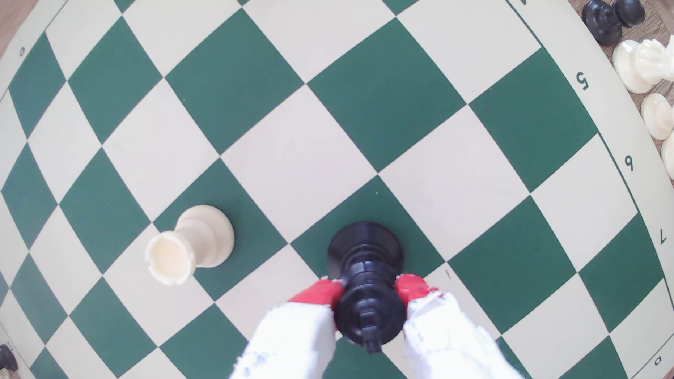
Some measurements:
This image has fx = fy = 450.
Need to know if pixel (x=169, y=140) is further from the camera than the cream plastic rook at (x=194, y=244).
Yes
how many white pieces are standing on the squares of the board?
just one
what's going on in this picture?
a gripper with red fingertips is holding a black chess king over a green and white board, with a white rook standing nearby and a few other pieces off to the side.
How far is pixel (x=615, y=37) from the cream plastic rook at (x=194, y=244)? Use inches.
Around 6.5 inches
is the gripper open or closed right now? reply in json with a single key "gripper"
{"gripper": "closed"}
